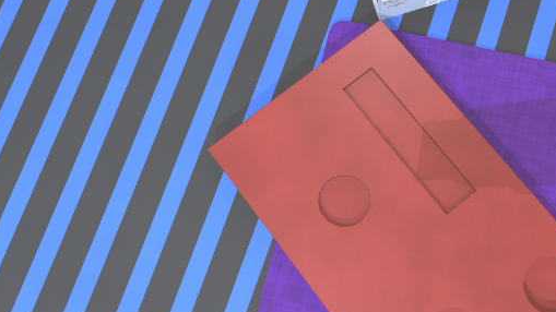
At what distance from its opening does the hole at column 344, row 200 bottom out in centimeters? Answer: 0.4
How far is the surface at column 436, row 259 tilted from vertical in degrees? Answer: 90
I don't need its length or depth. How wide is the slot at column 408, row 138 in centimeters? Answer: 2.0
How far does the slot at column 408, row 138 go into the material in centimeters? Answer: 0.3
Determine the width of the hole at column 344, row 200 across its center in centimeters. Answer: 2.8
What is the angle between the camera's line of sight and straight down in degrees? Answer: 15
